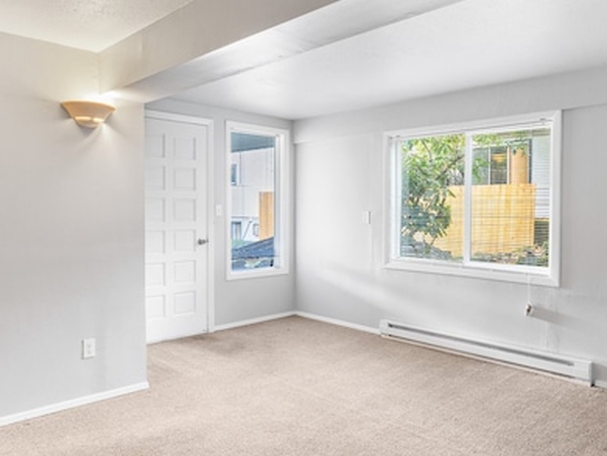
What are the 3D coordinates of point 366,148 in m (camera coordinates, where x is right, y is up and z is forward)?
(0.66, 0.83, 5.36)

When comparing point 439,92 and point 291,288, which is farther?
point 291,288

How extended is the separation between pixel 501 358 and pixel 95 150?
3538 millimetres

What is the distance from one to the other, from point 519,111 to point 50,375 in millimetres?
3938

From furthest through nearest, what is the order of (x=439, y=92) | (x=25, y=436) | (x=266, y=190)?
(x=266, y=190)
(x=439, y=92)
(x=25, y=436)

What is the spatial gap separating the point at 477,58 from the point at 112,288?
2961mm

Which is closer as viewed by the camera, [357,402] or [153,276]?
[357,402]

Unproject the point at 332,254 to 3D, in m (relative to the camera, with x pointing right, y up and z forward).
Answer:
(0.32, -0.29, 5.73)

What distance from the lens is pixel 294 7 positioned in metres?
2.08

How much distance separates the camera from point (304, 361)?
4.34 meters

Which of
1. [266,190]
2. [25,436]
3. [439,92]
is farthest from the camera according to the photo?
[266,190]

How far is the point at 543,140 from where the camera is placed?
4.14 m

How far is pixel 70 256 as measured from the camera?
11.2 ft

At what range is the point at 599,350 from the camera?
3792mm

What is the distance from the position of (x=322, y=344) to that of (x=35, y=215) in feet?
8.92

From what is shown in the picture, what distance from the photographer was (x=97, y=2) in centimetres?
267

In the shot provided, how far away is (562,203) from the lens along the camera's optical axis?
3962 mm

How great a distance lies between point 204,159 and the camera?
5207mm

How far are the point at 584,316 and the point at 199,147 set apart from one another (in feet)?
12.2

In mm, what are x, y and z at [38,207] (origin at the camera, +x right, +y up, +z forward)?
(-1658, 128, 3261)

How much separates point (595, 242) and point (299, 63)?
8.32ft

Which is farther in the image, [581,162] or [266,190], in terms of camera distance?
[266,190]

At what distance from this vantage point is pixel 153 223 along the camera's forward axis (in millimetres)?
4851
